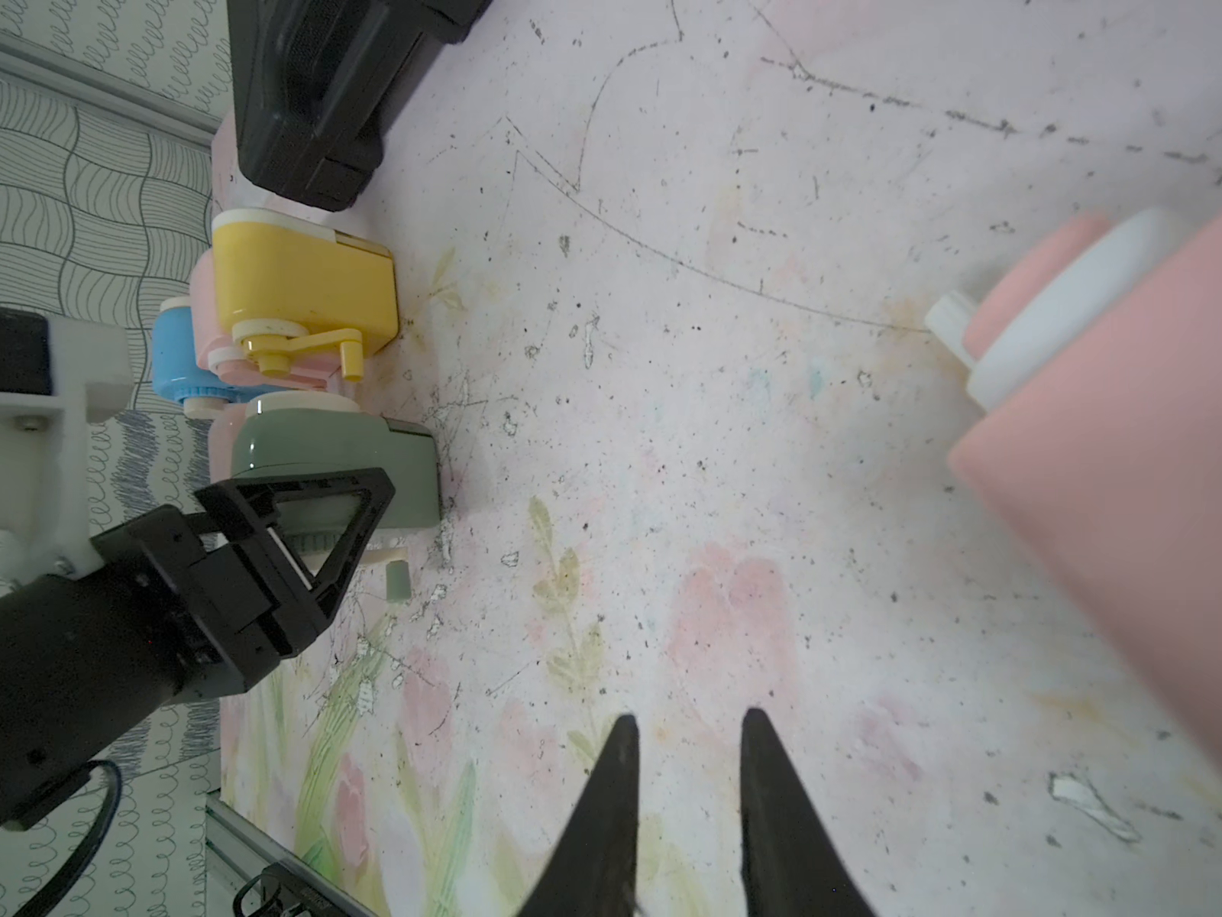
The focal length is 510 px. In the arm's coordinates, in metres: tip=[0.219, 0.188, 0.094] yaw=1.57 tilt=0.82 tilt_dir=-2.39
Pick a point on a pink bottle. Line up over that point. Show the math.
Pink bottle: pixel (1196, 463)
Where the gripper would land: (841, 646)
Offset right in the image ~ 0.072 m
Offset up in the image ~ 0.046 m
Image right, in the arm's axes = (cos(yaw), sin(yaw)) = (cos(1.57), sin(1.57)) = (0.001, 1.000)
Image up, in the arm's axes = (-sin(yaw), cos(yaw)) = (-1.000, 0.001)
Move = offset right * image right + offset up * image up = 0.072 * (0.001, 1.000) + 0.046 * (-1.000, 0.001) = (-0.046, 0.072) m
New position = tip + move = (0.219, 0.188) + (-0.046, 0.072) = (0.173, 0.260) m
Length of the move = sqrt((-0.046)**2 + 0.072**2) = 0.085 m
Lined up to begin with (within 0.02 m)? 0.085 >= 0.02, so no
